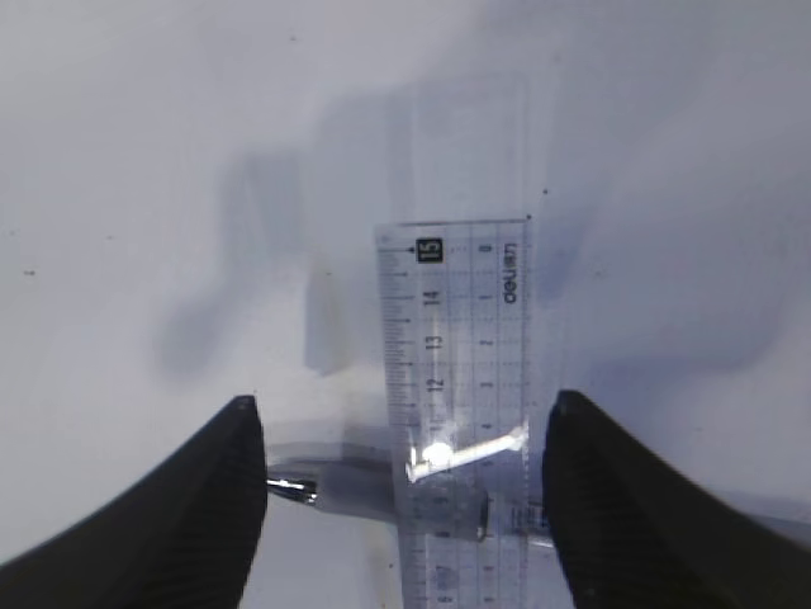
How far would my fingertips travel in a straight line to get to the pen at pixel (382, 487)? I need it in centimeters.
around 3.7 cm

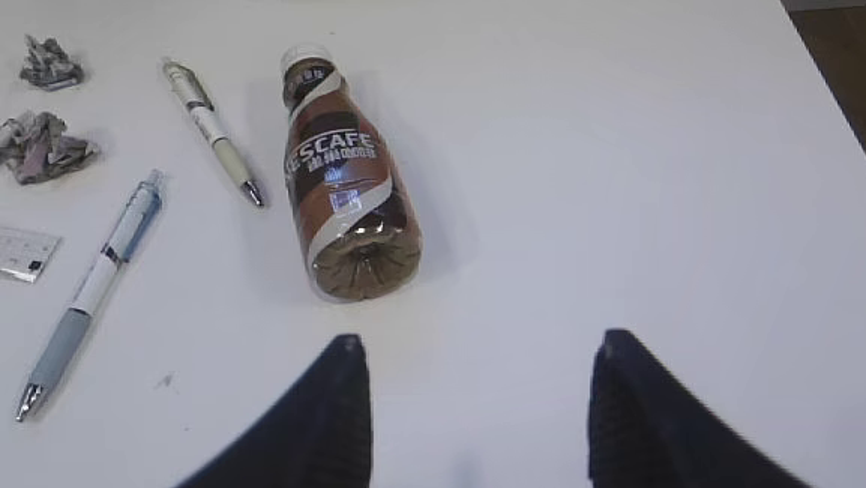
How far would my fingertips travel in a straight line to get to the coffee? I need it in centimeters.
around 24.8 cm

